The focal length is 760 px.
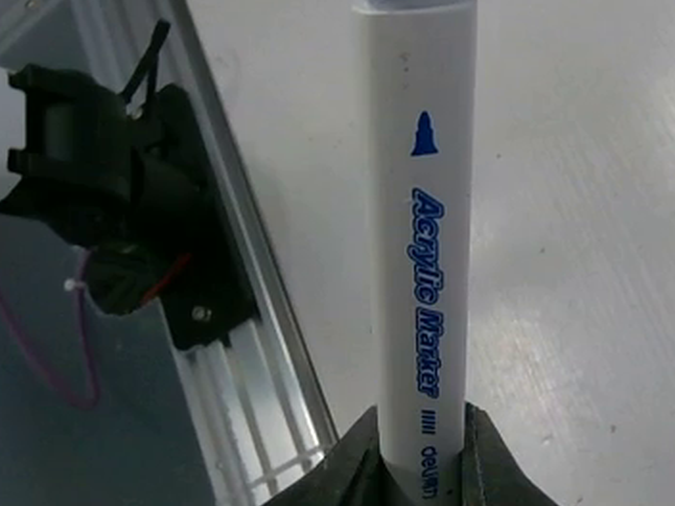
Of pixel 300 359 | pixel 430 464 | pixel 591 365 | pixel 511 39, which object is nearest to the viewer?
pixel 430 464

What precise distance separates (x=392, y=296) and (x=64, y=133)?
0.398 metres

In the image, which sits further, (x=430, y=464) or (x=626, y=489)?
(x=626, y=489)

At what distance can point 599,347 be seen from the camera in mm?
395

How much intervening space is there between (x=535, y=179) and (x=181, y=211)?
0.784 feet

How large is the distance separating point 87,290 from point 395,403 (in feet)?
1.787

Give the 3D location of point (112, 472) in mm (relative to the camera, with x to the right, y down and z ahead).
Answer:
(-163, 161, 565)

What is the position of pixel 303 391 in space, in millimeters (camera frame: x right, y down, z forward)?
(-21, 90, 489)

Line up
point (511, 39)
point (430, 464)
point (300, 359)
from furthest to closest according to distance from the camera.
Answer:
point (300, 359) → point (511, 39) → point (430, 464)

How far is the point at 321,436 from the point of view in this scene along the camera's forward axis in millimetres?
476

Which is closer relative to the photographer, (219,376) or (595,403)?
(595,403)

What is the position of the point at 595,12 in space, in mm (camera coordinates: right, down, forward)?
(152, -142, 443)

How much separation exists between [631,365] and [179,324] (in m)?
0.313

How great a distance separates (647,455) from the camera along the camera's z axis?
1.205 ft

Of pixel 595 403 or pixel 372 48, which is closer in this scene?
pixel 372 48

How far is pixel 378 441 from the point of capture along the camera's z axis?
12.0 centimetres

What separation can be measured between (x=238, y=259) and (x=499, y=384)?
207mm

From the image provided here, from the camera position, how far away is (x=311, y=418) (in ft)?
1.581

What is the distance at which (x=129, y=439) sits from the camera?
1.847ft

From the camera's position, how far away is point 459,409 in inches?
4.23

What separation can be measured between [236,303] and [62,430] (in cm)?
19.2

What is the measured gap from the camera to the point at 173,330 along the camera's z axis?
550mm

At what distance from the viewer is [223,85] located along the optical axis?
0.595 meters
